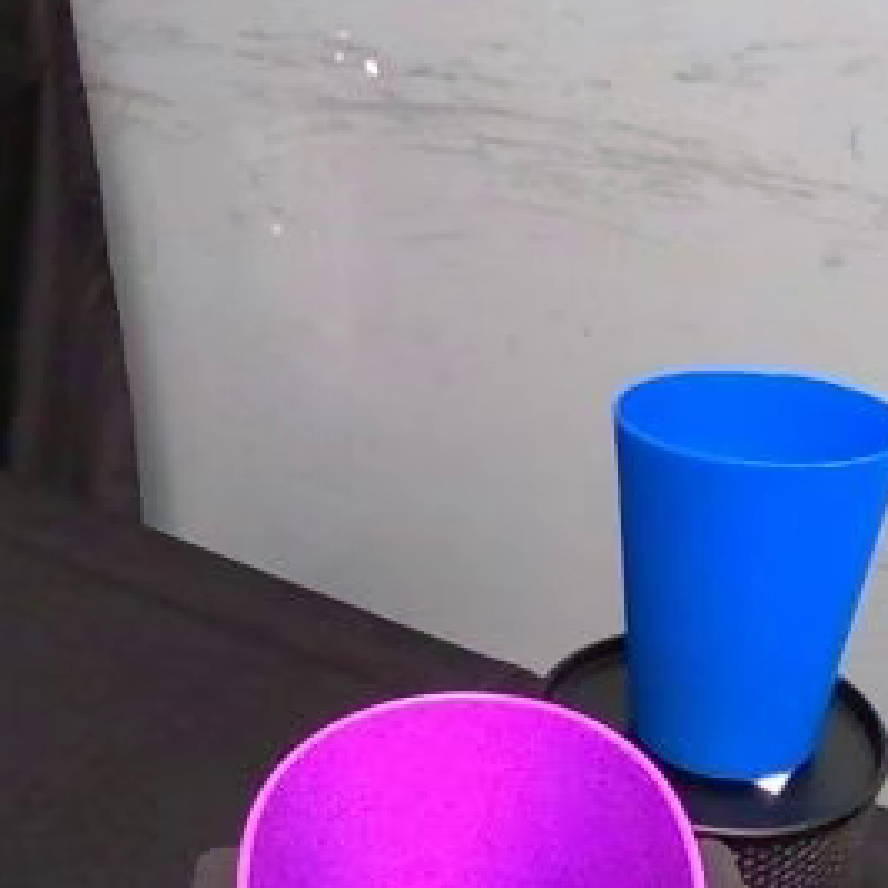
Give me the longest visible dimension of the blue cup @ [752, 472]. No need to be exact.
About 4 inches.
Could you tell me how far apart the purple cup @ [472, 872] and the blue cup @ [752, 472] really are? No need to be exact.
About 5 inches.
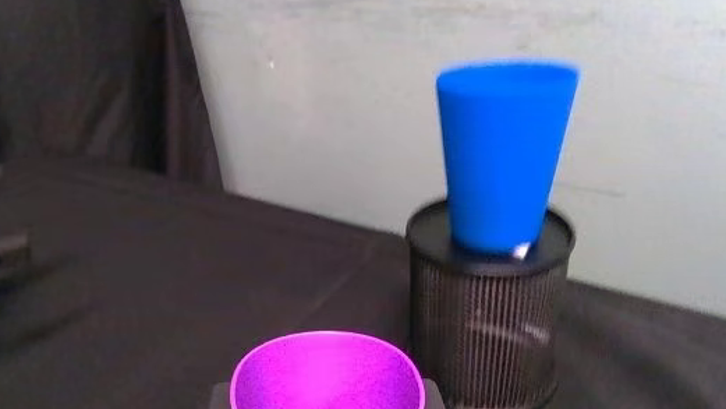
Could you tell me how far apart the purple cup @ [328, 405] and the blue cup @ [503, 109] really are? No need to be exact.
About 6 inches.
